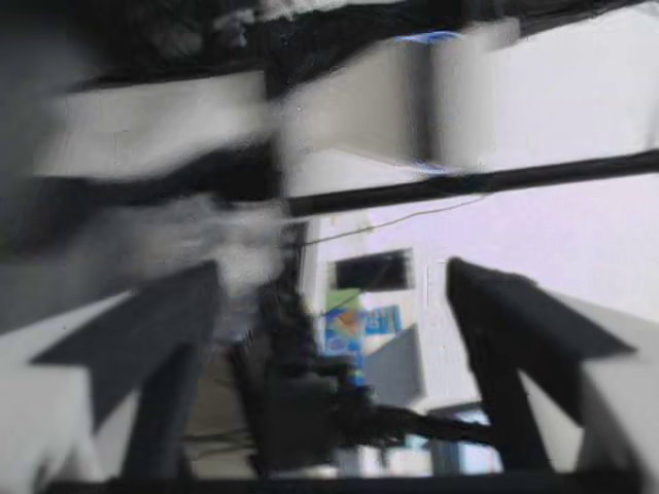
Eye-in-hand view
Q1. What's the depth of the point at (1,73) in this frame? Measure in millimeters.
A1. The point at (1,73) sits about 318 mm away.

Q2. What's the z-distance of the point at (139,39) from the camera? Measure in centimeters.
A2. 46 cm from the camera.

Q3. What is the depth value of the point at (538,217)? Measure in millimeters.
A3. I'd say 1480 mm.

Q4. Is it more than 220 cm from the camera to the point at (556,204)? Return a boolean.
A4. false

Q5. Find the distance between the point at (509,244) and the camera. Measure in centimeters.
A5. Roughly 148 cm.

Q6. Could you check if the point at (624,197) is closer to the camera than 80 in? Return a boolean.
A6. true

